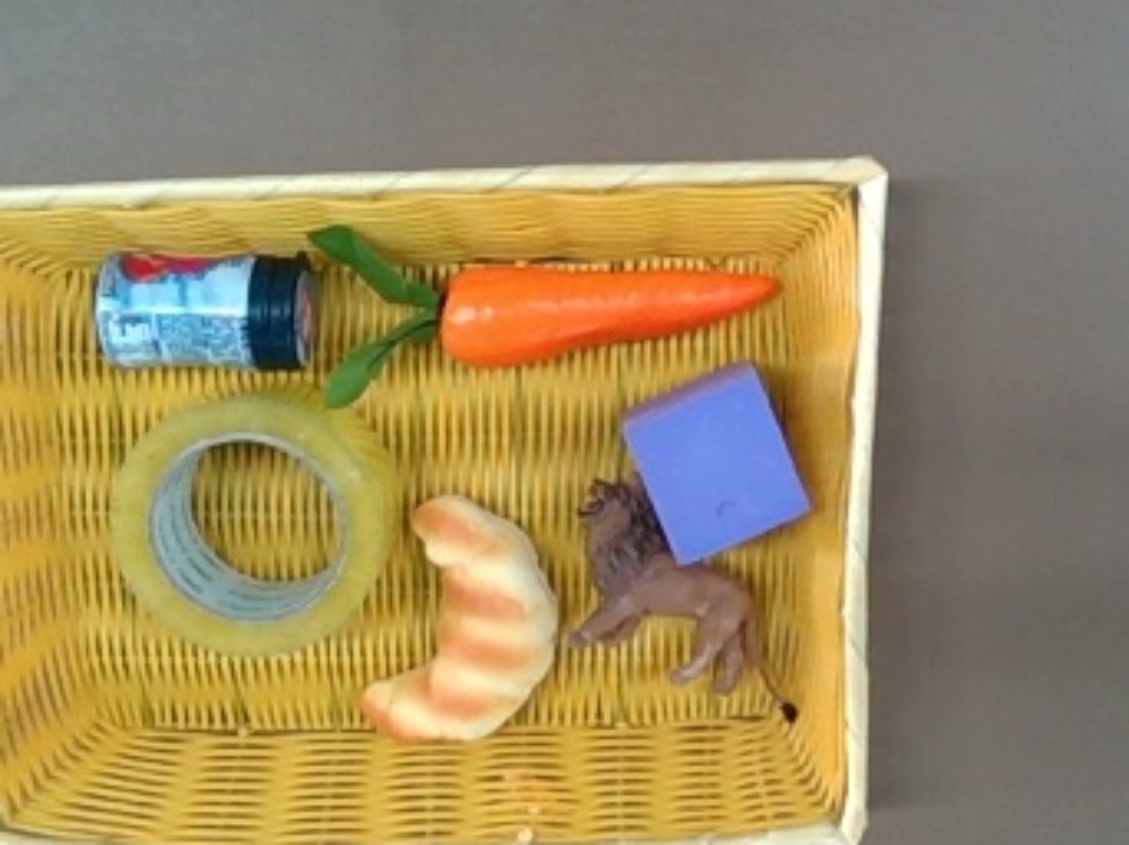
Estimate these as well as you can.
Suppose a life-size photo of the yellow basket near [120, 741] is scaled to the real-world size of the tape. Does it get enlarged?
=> no
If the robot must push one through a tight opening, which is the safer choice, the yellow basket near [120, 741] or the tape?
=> the tape
